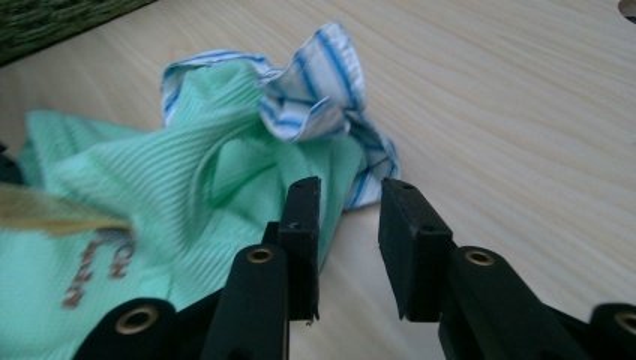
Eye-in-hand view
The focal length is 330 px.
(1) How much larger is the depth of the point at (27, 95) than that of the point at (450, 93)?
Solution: ~0.036 m
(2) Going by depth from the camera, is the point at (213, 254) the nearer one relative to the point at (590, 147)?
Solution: Yes
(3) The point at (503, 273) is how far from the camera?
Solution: ~0.064 m
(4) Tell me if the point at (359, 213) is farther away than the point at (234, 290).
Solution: Yes
